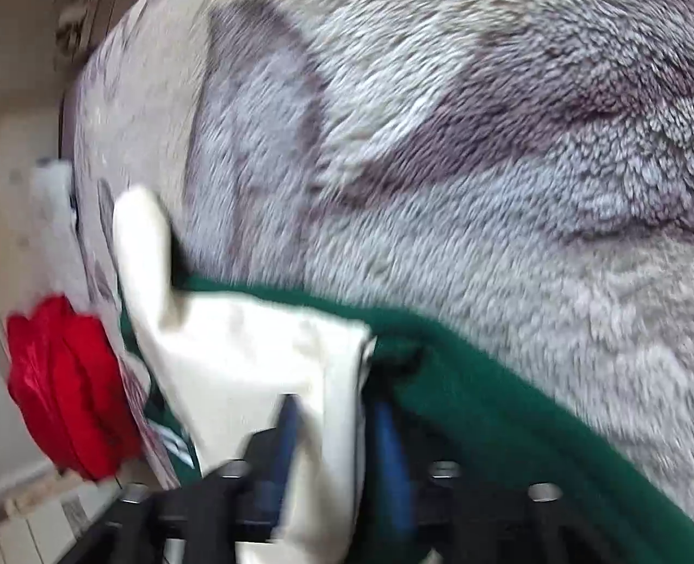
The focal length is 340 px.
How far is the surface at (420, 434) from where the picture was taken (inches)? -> About 3.5 inches
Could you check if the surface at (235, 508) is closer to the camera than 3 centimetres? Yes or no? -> No
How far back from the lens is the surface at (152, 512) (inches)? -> About 2.2 inches
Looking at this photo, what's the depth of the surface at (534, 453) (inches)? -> About 3.3 inches
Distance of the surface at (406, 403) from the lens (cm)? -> About 11.0 centimetres
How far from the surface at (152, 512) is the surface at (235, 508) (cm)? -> About 2.1 centimetres
